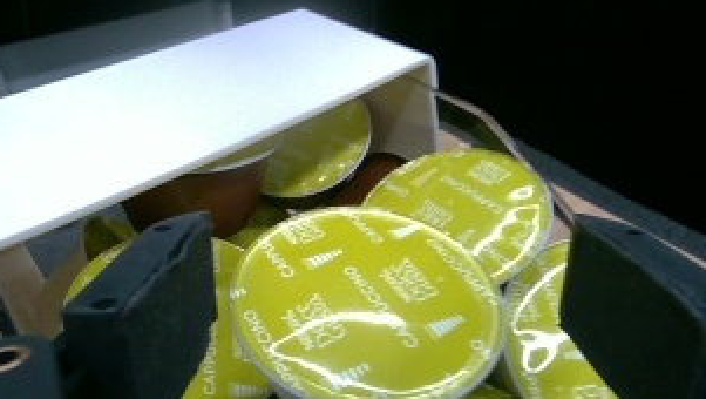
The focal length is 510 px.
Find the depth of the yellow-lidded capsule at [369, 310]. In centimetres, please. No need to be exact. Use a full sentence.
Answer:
The camera sees the yellow-lidded capsule at [369, 310] at a depth of 9 centimetres.
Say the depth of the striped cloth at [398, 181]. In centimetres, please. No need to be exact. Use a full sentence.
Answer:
This image doesn't seem to have a striped cloth in it.
